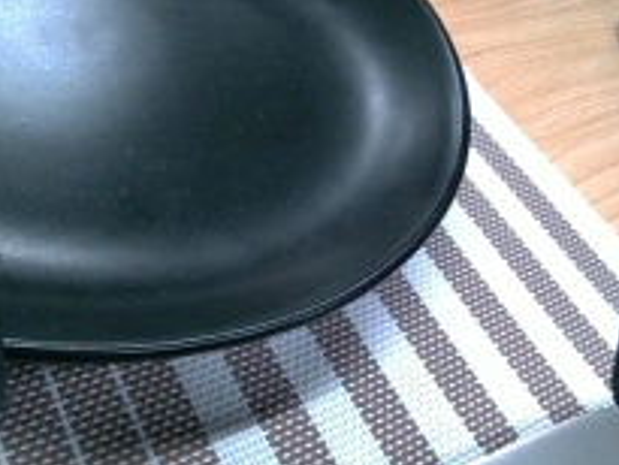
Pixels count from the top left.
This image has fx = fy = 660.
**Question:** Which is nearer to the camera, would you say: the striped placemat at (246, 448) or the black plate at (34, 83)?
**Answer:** striped placemat

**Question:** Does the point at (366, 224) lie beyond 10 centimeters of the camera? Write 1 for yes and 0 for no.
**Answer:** 1

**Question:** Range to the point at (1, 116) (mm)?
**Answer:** 159

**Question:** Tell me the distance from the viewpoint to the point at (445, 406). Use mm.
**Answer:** 157

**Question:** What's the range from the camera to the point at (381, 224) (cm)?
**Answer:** 15.5

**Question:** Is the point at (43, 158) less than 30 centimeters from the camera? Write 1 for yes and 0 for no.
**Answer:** 1

